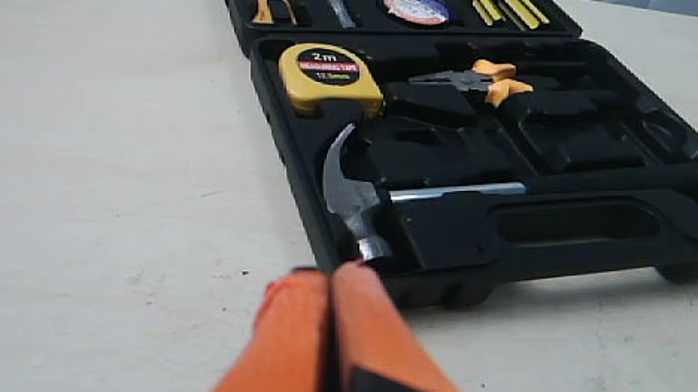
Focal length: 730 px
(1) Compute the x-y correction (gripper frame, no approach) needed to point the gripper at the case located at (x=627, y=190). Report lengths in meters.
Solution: 0.162 meters to the right, 0.099 meters down.
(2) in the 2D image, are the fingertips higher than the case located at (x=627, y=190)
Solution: No.
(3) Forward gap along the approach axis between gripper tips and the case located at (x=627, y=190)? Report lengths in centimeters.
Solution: 25.9 centimeters.
